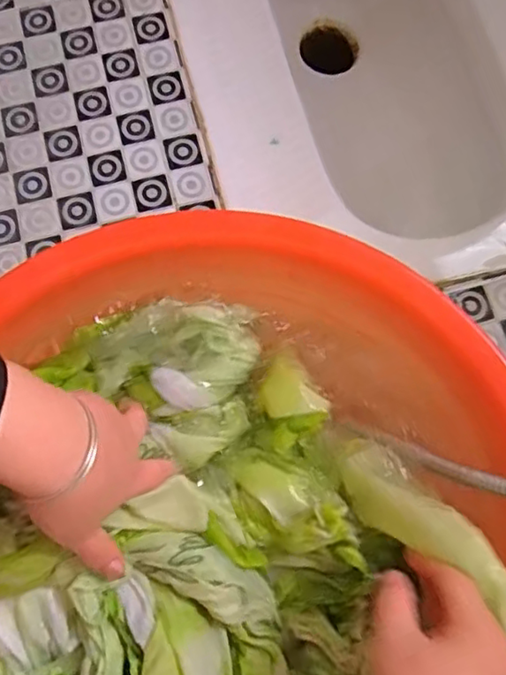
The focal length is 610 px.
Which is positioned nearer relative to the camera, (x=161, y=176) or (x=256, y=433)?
(x=256, y=433)

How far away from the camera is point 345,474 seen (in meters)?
0.469

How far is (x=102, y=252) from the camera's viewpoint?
0.438 meters

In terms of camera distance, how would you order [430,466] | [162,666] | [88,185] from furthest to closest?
[88,185]
[430,466]
[162,666]

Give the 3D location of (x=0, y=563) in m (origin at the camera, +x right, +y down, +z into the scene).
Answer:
(-0.166, 0.147, 0.409)

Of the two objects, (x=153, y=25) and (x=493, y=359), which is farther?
(x=153, y=25)

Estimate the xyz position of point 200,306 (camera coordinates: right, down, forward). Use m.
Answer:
(-0.042, -0.026, 0.483)

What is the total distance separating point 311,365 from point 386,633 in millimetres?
198

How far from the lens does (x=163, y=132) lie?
60.7 cm

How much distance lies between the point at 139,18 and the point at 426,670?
0.632m

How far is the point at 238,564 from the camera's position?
1.451ft

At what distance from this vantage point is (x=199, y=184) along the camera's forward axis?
59.4cm

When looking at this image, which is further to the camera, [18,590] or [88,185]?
[88,185]

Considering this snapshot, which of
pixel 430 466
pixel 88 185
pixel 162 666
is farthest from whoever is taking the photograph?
pixel 88 185

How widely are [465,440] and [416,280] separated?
12.3 cm

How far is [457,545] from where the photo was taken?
1.251 ft

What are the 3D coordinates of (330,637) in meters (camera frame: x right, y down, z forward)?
(0.052, 0.202, 0.432)

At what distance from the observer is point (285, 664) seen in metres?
0.442

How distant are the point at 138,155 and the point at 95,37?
0.478 ft

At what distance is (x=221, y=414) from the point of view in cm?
47.2

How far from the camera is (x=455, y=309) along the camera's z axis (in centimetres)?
43.5

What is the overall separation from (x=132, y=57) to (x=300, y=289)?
0.337 meters

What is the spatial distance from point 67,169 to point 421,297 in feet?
1.209
